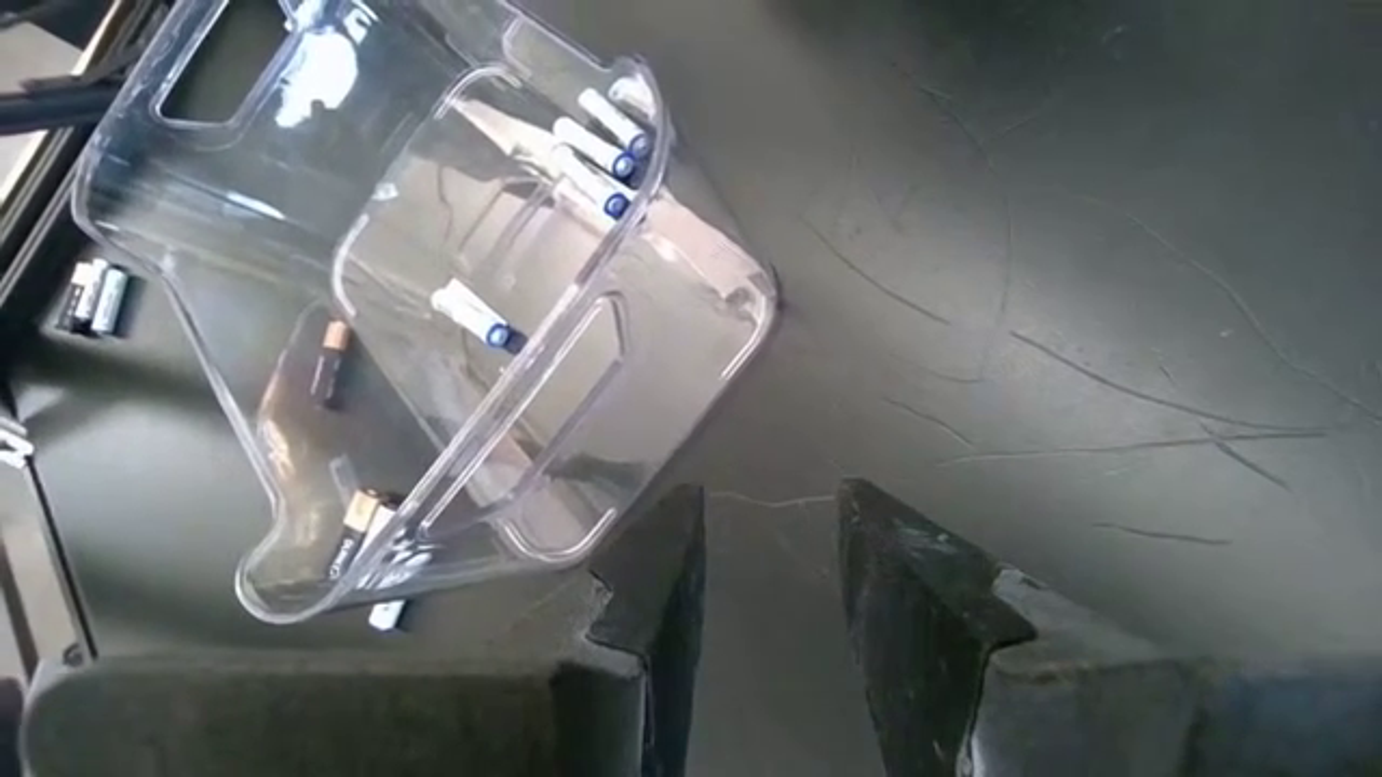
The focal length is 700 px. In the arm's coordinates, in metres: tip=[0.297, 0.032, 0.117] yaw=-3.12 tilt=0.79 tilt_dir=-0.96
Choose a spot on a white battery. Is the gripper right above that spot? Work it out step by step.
White battery: pixel (597, 106)
Spot straight below the gripper: (926, 552)
Gap right in the image ≈ -0.121 m
Gap up in the image ≈ 0.192 m
Image right, in the arm's axes = (cos(yaw), sin(yaw)) = (cos(-3.12), sin(-3.12)) = (-1.000, -0.022)
Image up, in the arm's axes = (-sin(yaw), cos(yaw)) = (0.022, -1.000)
Move = gap right × image right + gap up × image up = -0.121 × (-1.000, -0.022) + 0.192 × (0.022, -1.000) = (0.125, -0.189) m
Goal = tip + move = (0.297, 0.032) + (0.125, -0.189) = (0.422, -0.157) m
Length of the move = √(0.125² + (-0.189)²) = 0.227 m
Lined up (within 0.02 m)? 0.227 ≥ 0.02, so no
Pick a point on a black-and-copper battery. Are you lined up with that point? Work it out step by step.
Black-and-copper battery: pixel (337, 333)
Spot straight below the gripper: (926, 552)
Gap right in the image ≈ -0.268 m
Gap up in the image ≈ 0.109 m
Image right, in the arm's axes = (cos(yaw), sin(yaw)) = (cos(-3.12), sin(-3.12)) = (-1.000, -0.022)
Image up, in the arm's axes = (-sin(yaw), cos(yaw)) = (0.022, -1.000)
Move = gap right × image right + gap up × image up = -0.268 × (-1.000, -0.022) + 0.109 × (0.022, -1.000) = (0.270, -0.103) m
Goal = tip + move = (0.297, 0.032) + (0.270, -0.103) = (0.567, -0.071) m
Length of the move = √(0.270² + (-0.103)²) = 0.289 m
Lined up (within 0.02 m)? 0.289 ≥ 0.02, so no
